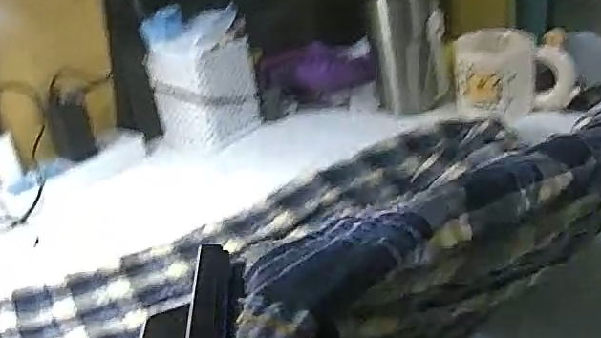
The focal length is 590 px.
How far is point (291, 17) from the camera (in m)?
0.919
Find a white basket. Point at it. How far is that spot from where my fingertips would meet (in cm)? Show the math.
Where the fingertips would meet: at (238, 266), depth ≈ 13.1 cm
White basket: at (203, 93), depth ≈ 66.9 cm
Ahead = object depth - fingertip depth = 66.9 - 13.1 = 53.8 cm
Right of the fingertips ≈ -4.1 cm
Down from the fingertips ≈ -5.8 cm
Distance = √(ahead² + right² + down²) = √(53.8² + (-4.1)² + (-5.8)²) = 54.3 cm
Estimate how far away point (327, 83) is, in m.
0.752
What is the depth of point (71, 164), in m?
0.659
